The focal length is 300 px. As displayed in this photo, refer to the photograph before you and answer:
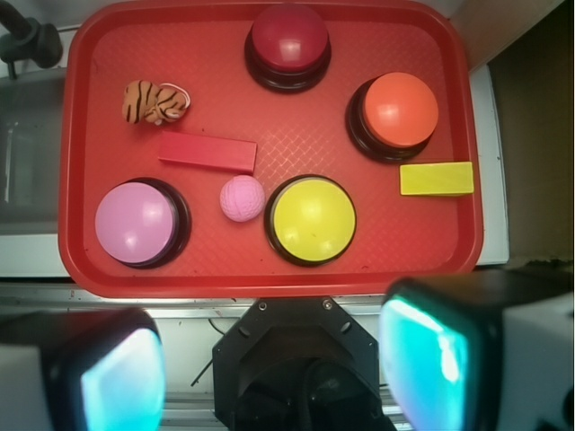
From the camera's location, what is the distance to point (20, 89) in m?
0.300

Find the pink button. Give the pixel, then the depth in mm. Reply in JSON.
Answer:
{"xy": [137, 223], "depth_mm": 252}

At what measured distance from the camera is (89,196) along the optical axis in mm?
284

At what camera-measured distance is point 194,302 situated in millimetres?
281

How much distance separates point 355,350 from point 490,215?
197 mm

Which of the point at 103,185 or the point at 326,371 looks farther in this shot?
the point at 103,185

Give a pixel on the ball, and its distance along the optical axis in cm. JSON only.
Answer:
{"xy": [242, 197], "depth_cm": 24.9}

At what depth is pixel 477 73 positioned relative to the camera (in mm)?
305

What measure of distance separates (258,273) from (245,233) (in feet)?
0.132

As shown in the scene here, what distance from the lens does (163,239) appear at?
0.844 ft

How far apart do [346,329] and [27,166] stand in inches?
14.28

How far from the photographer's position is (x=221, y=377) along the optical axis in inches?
10.17

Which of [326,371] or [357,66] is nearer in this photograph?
[326,371]

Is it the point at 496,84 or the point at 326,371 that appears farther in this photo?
the point at 496,84

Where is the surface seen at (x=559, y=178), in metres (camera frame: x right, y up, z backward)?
(0.251, 0.037, -0.235)

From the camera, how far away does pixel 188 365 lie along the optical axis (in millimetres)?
279

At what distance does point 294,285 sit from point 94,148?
236 mm

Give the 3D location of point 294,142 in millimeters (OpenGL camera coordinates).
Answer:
(21, 76, -291)

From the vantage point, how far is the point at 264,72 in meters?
0.279
